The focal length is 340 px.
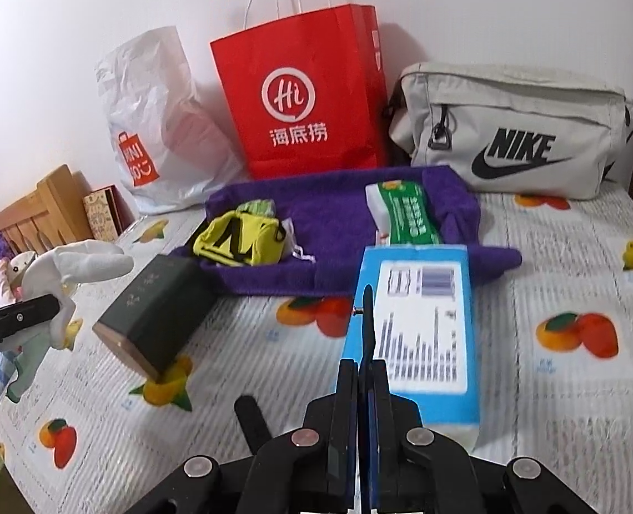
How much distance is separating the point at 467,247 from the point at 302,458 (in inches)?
10.45

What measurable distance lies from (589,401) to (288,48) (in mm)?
527

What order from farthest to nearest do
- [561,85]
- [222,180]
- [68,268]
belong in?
[222,180] → [561,85] → [68,268]

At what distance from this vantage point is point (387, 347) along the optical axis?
8.21 inches

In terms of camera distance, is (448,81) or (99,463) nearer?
(99,463)

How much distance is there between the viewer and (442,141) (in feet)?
1.382

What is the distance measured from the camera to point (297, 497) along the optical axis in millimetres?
63

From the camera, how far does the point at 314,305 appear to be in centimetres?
33.4

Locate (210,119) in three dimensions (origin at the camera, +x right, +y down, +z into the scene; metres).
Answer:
(-0.191, -0.241, 0.546)

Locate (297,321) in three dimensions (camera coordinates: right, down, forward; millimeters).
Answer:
(-19, 61, 325)

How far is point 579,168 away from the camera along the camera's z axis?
0.348 m

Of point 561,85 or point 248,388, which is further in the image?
point 561,85

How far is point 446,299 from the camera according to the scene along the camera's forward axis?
0.746ft

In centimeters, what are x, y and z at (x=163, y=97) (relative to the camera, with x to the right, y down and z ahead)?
(-24.4, -24.7, 45.4)

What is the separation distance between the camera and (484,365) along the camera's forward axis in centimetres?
23.7

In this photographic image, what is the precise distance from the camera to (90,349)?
1.195 ft

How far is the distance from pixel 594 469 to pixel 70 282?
410 mm

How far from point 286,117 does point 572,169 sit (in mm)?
415

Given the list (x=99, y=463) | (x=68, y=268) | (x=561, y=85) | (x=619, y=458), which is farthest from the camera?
(x=561, y=85)

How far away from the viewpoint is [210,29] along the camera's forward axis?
0.532m

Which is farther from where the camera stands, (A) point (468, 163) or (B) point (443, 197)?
(A) point (468, 163)

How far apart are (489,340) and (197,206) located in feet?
1.730

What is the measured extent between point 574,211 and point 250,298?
1.398 feet
